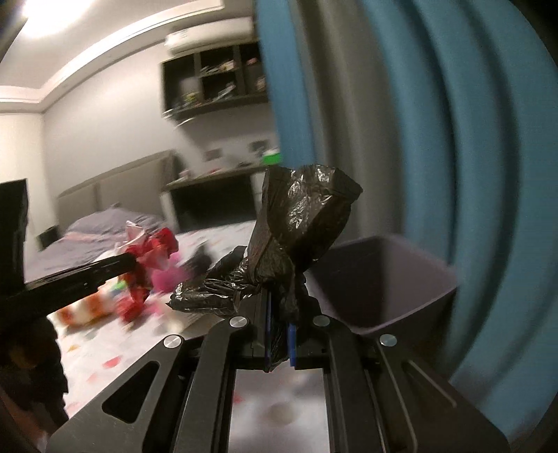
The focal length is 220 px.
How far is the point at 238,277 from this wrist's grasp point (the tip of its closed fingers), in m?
0.03

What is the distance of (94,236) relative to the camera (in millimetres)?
1309

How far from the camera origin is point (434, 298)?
213 millimetres

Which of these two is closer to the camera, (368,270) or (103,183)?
(368,270)

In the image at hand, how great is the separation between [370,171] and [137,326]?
55.0cm

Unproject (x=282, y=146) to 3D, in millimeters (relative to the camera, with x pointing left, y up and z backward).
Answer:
(-24, 505, -1269)

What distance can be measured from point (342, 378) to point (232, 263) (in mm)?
114

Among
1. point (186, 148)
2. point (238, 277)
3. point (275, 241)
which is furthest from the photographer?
point (186, 148)

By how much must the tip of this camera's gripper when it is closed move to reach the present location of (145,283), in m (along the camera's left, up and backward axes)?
(0.137, -0.020, -0.057)

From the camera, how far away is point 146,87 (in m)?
1.52

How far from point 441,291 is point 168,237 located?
15.40 inches

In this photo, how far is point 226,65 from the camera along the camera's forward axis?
4.742 feet

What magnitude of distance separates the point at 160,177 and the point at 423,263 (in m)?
1.92

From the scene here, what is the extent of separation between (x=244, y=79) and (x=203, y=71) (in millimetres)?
382

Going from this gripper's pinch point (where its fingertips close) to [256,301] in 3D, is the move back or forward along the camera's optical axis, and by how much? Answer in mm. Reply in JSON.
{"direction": "back", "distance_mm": 34}

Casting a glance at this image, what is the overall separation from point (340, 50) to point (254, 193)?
1.25 meters

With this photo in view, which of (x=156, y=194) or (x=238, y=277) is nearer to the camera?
(x=238, y=277)

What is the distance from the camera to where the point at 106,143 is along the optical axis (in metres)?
1.62

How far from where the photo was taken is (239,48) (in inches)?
54.35

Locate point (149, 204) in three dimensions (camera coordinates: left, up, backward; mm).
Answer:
(1129, 214, -1642)

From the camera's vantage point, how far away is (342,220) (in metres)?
0.09

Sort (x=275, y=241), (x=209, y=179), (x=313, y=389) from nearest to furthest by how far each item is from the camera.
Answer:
1. (x=275, y=241)
2. (x=313, y=389)
3. (x=209, y=179)

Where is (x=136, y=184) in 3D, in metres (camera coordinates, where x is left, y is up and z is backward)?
(1.295, 0.397, -1.628)

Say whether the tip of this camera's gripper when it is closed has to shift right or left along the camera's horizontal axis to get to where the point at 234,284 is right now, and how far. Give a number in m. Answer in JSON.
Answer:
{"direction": "left", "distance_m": 0.030}

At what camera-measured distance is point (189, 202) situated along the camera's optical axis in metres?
1.73

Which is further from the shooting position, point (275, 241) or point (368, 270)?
point (368, 270)

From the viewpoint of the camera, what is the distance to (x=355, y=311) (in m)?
0.46
